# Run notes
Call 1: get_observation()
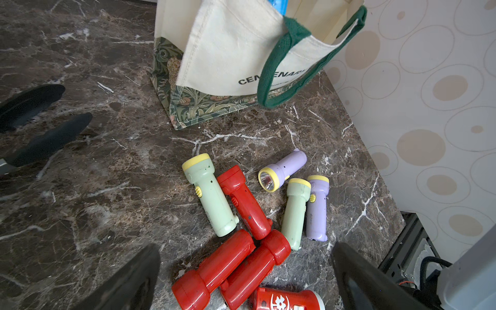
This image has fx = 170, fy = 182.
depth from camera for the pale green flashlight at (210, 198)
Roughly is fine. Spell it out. Twenty-six centimetres
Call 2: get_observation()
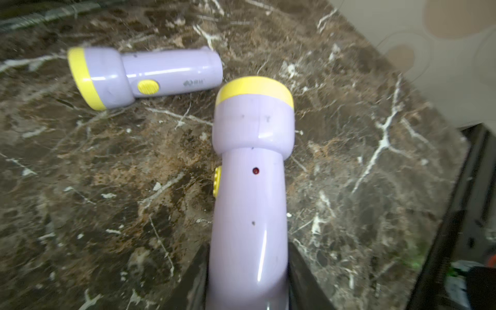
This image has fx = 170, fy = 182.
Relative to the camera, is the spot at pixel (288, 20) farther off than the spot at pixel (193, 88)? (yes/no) Yes
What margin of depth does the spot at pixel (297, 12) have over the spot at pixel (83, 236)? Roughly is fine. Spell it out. Eighteen centimetres
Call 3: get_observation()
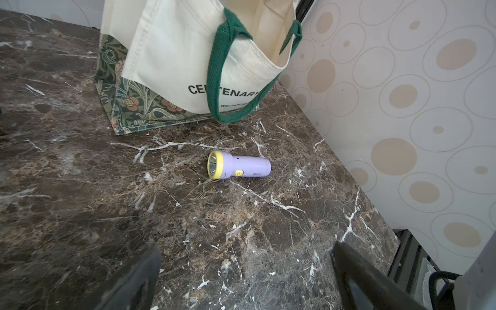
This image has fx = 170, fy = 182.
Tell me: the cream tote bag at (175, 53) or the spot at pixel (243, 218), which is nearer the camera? The cream tote bag at (175, 53)
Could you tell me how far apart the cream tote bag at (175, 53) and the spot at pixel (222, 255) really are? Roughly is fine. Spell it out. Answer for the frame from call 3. Twenty-five centimetres
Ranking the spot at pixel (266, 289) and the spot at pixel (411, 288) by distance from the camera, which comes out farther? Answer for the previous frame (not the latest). The spot at pixel (411, 288)
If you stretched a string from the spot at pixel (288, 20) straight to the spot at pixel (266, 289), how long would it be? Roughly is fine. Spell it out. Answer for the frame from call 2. Thirty-five centimetres
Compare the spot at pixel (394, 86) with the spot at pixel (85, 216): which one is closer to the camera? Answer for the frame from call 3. The spot at pixel (85, 216)
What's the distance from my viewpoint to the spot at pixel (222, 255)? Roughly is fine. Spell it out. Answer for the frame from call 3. Twenty-five centimetres
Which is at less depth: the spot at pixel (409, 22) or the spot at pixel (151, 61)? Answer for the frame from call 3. The spot at pixel (151, 61)
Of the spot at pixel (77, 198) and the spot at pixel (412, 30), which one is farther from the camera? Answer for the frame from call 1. The spot at pixel (412, 30)
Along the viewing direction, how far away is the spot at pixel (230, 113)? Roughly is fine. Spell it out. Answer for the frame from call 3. Twenty-eight centimetres
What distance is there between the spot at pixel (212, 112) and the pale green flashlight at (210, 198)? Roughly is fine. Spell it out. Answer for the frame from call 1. Seventeen centimetres
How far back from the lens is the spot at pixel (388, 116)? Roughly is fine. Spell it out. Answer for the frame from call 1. Fifty-six centimetres
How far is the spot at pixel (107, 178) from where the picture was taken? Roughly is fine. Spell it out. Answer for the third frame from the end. Twenty-four centimetres
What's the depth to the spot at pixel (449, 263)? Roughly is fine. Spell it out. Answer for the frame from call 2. Nineteen centimetres
